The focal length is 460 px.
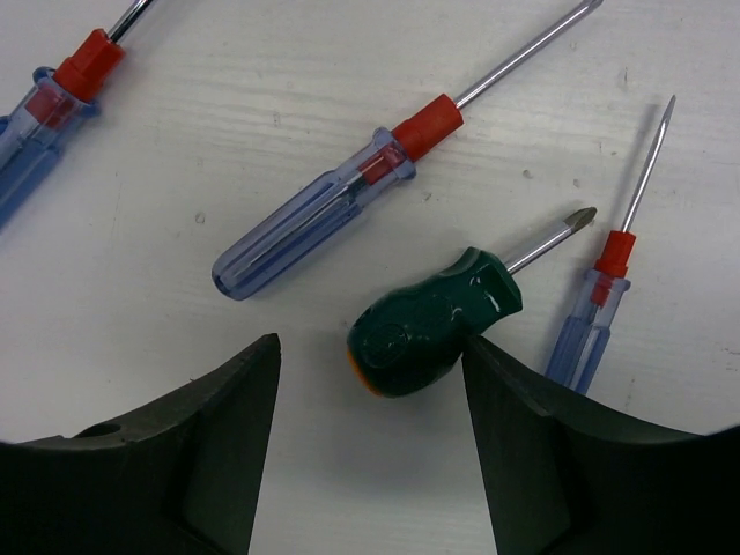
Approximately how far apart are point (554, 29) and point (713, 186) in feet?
0.256

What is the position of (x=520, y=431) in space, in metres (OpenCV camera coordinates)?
(0.030, 0.031, 0.093)

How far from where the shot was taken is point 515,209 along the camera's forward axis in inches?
6.39

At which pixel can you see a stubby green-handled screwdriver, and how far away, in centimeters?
(434,324), 14.5 centimeters

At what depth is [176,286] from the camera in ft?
0.573

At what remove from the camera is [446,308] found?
0.145 metres

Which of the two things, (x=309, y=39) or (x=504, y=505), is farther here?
(x=309, y=39)

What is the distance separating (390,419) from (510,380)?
8.4cm

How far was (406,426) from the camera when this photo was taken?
178 mm

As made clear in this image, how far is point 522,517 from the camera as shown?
93mm

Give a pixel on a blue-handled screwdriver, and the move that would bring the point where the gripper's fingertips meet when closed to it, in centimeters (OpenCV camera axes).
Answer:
(312, 220), offset (-1.9, -4.4, 0.5)

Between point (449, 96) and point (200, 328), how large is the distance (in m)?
0.127

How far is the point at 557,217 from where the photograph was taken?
0.162 m

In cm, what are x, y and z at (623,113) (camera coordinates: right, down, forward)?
(8.6, -5.7, 15.5)

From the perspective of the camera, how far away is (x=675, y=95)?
15.3 cm

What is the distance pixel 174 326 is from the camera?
17.7cm

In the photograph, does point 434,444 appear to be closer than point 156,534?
No

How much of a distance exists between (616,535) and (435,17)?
0.512ft

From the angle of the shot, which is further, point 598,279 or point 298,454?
point 298,454
